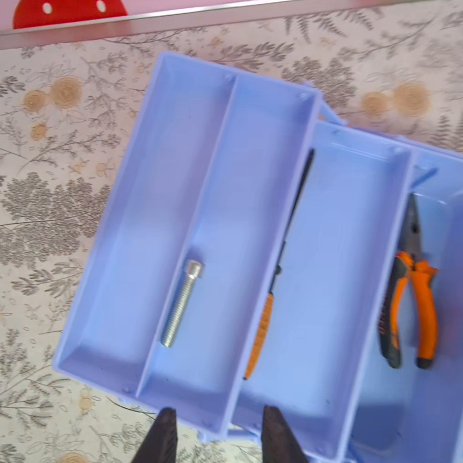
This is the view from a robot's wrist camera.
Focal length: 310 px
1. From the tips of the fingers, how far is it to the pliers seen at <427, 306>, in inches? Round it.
11 in
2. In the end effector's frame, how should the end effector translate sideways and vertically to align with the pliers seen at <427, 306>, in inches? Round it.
right 8 in, down 4 in
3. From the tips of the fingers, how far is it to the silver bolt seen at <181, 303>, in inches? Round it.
5 in
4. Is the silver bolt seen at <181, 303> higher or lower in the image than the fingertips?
higher
